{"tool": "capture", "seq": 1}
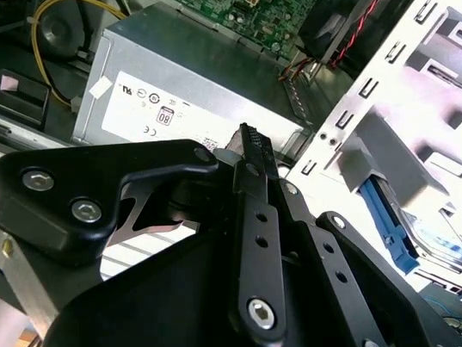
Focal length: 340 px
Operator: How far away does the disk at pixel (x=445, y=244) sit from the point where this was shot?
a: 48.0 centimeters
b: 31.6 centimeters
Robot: b
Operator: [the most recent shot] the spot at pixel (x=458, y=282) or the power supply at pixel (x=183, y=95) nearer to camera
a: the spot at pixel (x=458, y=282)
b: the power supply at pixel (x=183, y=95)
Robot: b
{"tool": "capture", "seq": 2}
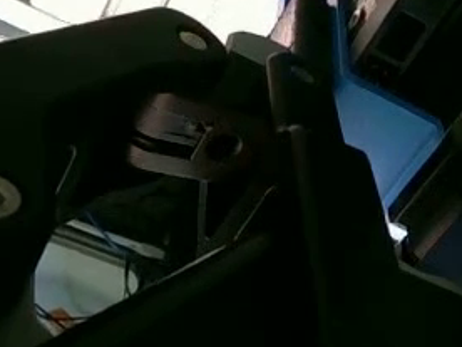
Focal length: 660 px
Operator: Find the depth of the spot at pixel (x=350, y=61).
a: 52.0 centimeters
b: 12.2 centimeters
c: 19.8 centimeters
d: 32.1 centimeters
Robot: b
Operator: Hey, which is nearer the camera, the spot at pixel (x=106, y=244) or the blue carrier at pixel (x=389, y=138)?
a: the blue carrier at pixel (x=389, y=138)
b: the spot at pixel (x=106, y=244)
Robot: a
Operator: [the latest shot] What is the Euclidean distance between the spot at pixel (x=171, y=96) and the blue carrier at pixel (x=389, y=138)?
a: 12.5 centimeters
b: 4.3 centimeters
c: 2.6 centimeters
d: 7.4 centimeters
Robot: b
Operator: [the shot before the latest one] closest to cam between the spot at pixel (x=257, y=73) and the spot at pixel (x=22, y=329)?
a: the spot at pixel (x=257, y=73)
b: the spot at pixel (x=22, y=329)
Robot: a
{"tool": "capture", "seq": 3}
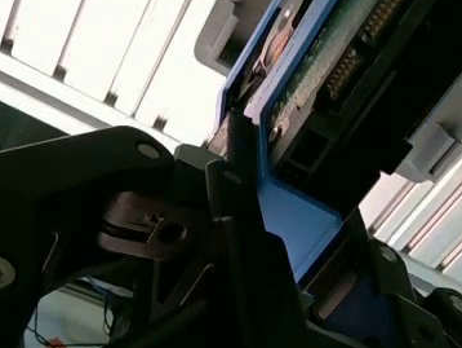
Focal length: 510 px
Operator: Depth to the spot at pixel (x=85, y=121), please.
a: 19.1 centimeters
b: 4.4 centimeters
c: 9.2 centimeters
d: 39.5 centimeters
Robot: d
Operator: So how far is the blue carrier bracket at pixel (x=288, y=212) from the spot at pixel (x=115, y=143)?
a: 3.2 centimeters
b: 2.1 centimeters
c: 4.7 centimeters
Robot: c
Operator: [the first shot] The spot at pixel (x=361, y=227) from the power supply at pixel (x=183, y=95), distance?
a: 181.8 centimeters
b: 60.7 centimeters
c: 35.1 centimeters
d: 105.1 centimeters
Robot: c
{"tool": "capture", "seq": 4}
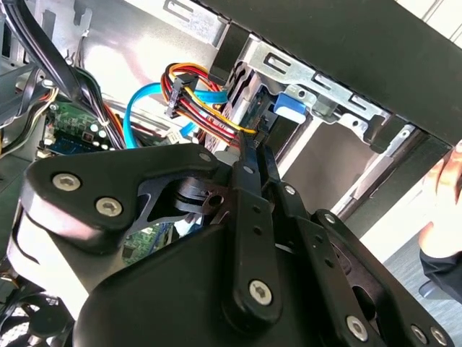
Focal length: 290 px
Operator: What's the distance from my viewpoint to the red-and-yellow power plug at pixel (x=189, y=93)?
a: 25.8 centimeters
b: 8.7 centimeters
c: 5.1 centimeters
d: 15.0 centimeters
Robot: d
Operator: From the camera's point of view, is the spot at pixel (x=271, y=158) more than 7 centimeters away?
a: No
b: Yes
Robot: b
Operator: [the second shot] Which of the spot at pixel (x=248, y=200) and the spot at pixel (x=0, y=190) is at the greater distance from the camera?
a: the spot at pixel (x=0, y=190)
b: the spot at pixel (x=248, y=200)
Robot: b
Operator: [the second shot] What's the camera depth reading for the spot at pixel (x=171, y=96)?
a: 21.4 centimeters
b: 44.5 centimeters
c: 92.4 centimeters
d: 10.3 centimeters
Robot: d
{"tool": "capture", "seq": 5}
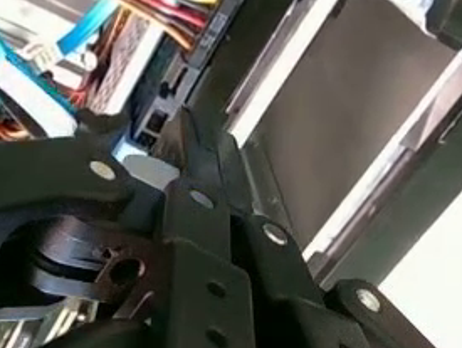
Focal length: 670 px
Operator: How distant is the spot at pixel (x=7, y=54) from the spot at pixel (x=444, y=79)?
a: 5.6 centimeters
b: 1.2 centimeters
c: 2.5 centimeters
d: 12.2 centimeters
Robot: d
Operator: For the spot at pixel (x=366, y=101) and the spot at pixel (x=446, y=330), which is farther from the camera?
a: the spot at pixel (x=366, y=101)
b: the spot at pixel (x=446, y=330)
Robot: b
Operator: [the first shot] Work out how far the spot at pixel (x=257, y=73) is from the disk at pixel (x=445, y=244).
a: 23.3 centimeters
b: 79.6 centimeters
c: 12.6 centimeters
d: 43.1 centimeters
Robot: a
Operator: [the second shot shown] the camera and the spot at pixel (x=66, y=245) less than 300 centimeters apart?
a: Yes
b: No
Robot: a
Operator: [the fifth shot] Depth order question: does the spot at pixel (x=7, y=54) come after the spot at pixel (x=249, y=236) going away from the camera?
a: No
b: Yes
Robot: b
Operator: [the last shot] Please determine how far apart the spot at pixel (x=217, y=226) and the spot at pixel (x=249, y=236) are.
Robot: 0.8 centimeters
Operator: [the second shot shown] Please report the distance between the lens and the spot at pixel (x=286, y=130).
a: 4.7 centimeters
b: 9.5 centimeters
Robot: b
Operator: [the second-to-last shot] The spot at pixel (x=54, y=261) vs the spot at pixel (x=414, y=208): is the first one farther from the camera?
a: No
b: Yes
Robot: a
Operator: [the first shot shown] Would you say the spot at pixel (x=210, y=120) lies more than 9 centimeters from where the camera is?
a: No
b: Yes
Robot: b
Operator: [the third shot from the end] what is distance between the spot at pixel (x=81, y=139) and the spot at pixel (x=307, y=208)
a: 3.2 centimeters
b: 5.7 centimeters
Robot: b
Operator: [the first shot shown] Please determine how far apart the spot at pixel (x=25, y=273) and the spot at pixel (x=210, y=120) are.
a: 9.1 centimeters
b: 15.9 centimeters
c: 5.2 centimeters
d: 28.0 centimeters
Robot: b
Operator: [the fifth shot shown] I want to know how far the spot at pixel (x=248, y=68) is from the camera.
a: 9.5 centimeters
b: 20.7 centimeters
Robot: b
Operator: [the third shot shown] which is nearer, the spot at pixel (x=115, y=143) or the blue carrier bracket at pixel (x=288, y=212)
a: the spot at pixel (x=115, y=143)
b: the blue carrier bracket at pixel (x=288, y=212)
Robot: a
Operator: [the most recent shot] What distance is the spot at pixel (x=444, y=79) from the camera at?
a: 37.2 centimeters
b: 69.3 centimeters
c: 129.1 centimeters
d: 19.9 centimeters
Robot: d
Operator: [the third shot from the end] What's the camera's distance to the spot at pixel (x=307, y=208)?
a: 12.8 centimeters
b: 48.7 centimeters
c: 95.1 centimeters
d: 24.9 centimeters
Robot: a
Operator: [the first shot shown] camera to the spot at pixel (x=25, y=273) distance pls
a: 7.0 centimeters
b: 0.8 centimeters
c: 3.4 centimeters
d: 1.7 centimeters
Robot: a
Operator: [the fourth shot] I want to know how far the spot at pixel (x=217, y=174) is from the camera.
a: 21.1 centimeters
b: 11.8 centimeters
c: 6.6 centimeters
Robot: b
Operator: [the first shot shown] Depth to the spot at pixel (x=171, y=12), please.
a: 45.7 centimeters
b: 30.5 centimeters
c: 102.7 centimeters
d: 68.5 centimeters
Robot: b
